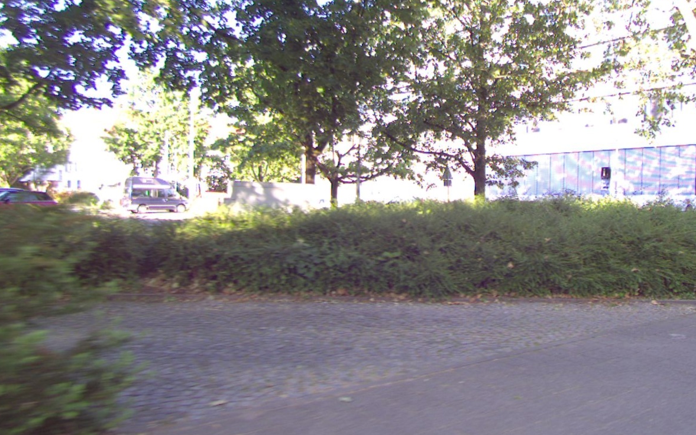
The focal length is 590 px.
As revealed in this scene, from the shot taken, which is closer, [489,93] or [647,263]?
[647,263]

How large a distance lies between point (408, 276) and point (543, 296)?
2.04 metres

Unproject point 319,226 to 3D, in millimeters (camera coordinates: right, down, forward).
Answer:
(-453, 134, 9746)

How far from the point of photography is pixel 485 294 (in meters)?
8.65

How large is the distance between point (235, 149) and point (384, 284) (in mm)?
28703

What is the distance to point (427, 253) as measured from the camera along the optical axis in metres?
8.91

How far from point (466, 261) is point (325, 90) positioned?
621 centimetres

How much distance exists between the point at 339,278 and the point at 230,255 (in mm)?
1622

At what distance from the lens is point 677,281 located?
8695 mm

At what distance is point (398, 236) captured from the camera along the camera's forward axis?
9211 mm

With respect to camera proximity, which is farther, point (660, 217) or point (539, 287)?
point (660, 217)

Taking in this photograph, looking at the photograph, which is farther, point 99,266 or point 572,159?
point 572,159

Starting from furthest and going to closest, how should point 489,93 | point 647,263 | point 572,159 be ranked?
point 572,159, point 489,93, point 647,263

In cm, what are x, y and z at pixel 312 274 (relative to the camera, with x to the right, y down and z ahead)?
(-51, 80, 866)

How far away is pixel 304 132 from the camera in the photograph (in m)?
14.3

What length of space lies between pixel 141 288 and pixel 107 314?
1482 millimetres

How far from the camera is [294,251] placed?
868cm

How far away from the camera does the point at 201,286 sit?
28.9 feet

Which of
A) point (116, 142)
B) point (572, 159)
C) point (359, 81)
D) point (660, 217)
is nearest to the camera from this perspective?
point (660, 217)

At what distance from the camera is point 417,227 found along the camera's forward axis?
31.0 ft

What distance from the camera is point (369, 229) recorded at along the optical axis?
9.42 m

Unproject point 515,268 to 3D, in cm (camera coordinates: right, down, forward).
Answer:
(254, 75, 869)

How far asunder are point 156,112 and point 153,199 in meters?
37.8
